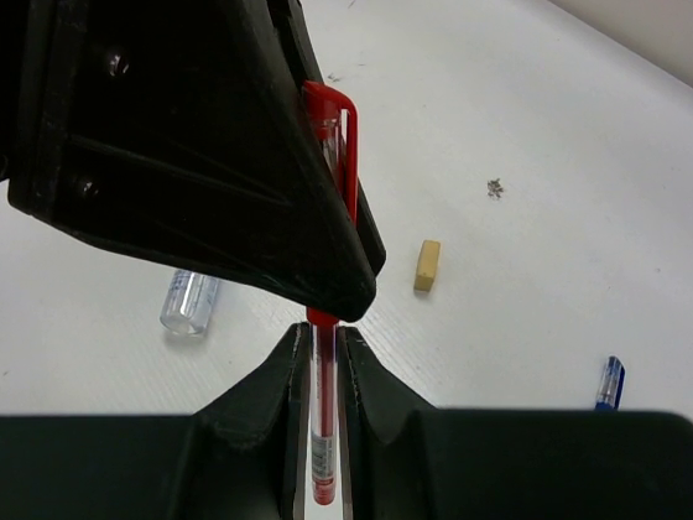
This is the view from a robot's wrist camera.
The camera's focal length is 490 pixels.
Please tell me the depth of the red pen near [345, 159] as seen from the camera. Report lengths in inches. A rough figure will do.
5 inches
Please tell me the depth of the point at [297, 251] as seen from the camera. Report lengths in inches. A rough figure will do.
5 inches
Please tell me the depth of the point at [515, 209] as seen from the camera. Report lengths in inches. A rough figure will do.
16 inches
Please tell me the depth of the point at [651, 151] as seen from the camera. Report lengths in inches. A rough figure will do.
18 inches
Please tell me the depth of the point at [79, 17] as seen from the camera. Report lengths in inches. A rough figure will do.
3 inches
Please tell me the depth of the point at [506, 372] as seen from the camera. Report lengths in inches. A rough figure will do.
13 inches
